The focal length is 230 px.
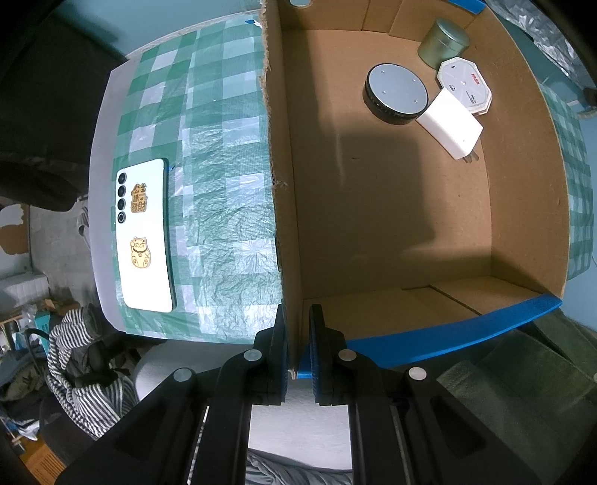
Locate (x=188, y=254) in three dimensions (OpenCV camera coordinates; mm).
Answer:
(-104, 2, 203)

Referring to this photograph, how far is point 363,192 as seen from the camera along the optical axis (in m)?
0.19

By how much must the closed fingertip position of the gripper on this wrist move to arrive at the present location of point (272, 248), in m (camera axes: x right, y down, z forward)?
(-0.021, -0.038, 0.070)

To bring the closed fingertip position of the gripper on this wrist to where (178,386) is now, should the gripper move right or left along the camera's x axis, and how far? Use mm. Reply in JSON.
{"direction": "left", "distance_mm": 39}

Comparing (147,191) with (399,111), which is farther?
(147,191)

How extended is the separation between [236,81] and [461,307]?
28.6 centimetres

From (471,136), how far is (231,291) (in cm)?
27.6

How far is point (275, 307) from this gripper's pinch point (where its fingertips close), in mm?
82

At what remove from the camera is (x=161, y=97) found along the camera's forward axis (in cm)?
18.3

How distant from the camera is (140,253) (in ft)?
0.66

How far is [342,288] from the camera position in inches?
7.82

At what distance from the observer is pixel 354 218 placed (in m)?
0.19

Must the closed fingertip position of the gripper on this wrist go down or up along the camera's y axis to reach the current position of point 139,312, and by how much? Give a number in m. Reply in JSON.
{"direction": "down", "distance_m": 0.035}

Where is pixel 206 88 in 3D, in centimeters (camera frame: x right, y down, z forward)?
(-9.5, -17.1, 18.2)

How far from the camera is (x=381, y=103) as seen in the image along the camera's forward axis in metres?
0.15

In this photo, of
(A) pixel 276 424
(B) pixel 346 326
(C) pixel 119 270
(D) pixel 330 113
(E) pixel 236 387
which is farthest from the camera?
(A) pixel 276 424

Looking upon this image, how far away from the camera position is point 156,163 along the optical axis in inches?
7.44

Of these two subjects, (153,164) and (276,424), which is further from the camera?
(276,424)

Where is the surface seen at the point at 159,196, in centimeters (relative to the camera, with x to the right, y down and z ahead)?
(-13.6, -5.5, 19.3)

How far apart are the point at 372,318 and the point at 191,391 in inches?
4.69

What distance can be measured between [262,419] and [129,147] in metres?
0.63

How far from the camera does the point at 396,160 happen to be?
18.3 centimetres

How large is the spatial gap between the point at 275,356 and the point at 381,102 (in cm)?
19.4

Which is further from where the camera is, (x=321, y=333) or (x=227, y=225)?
(x=227, y=225)

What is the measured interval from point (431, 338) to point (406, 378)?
51mm

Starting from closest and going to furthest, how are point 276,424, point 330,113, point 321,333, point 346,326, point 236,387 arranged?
point 236,387 < point 321,333 < point 346,326 < point 330,113 < point 276,424

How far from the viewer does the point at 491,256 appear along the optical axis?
18.8 cm
